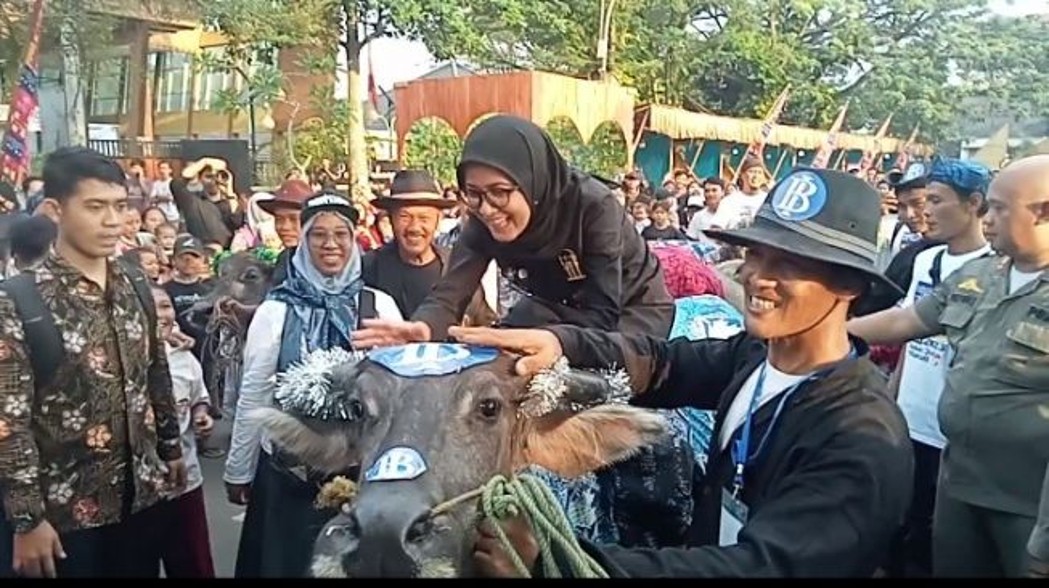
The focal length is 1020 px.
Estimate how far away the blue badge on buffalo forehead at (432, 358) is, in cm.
227.7
